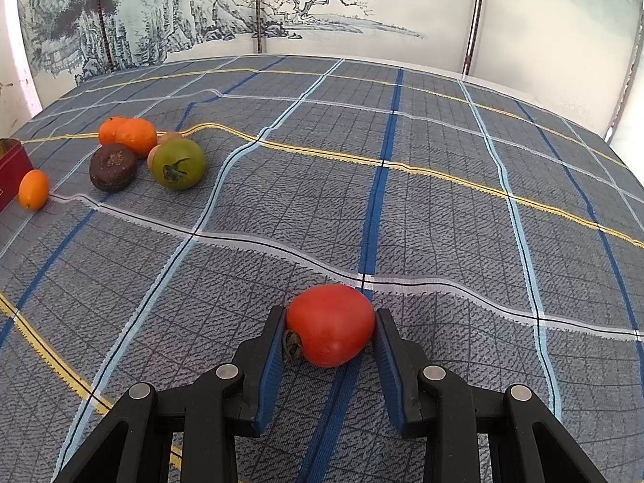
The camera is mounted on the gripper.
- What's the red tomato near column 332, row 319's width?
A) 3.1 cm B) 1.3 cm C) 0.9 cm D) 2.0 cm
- A) 3.1 cm
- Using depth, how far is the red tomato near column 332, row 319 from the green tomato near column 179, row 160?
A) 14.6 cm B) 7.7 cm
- A) 14.6 cm
